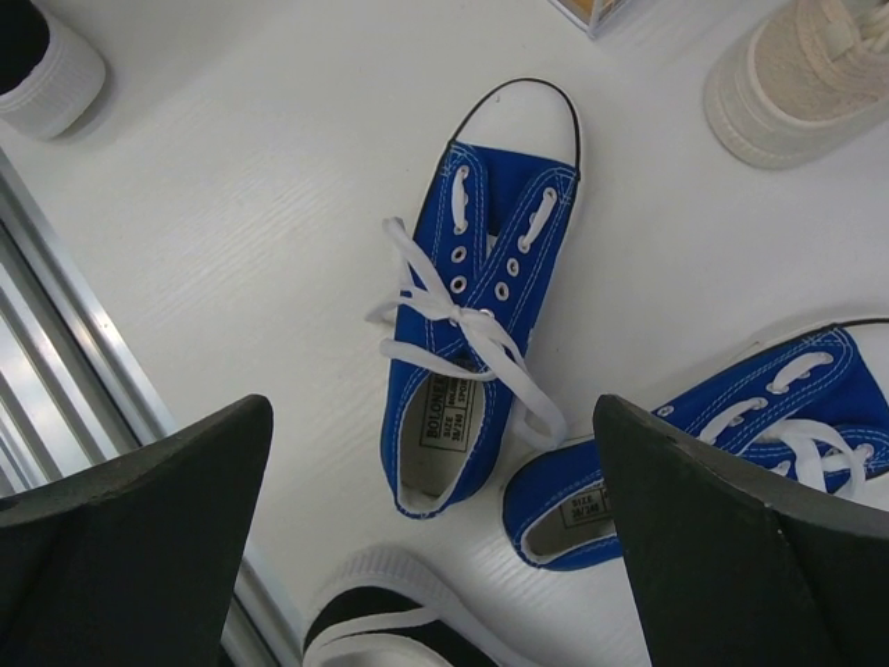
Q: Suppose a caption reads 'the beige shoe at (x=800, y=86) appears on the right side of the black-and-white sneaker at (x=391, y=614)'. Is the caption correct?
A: yes
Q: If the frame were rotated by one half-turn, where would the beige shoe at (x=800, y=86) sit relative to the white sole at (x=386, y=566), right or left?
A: left
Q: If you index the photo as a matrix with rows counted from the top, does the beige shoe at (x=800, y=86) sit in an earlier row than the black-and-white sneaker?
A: yes
